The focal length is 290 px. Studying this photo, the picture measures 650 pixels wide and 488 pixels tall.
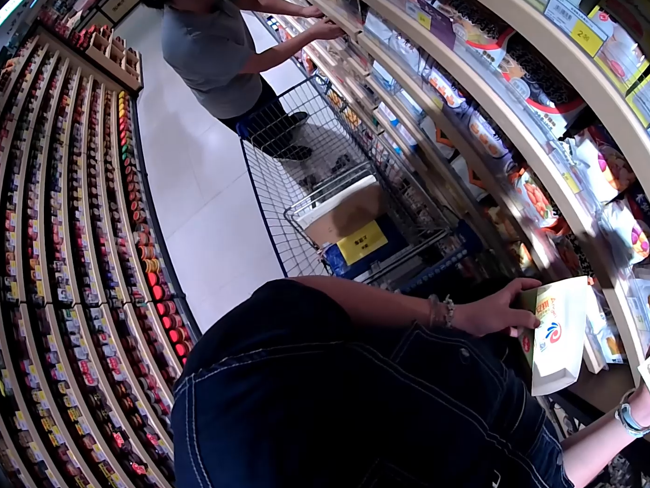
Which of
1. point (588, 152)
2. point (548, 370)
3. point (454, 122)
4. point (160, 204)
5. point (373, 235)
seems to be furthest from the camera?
point (160, 204)

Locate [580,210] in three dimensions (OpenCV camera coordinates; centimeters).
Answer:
(40.1, -4.8, 31.9)

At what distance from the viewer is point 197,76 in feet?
2.548

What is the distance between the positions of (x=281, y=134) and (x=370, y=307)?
1046 mm

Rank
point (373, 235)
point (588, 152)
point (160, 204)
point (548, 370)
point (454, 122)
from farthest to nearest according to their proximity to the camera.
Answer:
1. point (160, 204)
2. point (373, 235)
3. point (454, 122)
4. point (548, 370)
5. point (588, 152)

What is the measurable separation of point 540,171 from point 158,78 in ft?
10.980

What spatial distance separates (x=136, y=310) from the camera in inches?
56.53

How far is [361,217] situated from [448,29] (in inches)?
24.34

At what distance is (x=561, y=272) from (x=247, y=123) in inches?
44.35

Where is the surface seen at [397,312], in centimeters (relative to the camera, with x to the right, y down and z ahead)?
(8.1, 7.8, 31.6)

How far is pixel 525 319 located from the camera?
253mm

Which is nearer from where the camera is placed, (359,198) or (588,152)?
(588,152)

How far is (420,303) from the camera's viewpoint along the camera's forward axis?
321 mm

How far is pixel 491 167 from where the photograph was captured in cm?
56.1

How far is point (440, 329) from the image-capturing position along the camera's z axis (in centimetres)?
29.6

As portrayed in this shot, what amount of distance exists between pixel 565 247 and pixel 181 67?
112.9 cm

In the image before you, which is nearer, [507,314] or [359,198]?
[507,314]

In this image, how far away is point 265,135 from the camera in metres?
1.143

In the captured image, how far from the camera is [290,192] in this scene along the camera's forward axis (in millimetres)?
1343

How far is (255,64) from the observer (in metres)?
0.897

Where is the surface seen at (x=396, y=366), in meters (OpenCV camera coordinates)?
(0.049, 0.089, 0.189)

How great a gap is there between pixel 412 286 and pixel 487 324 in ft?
1.119
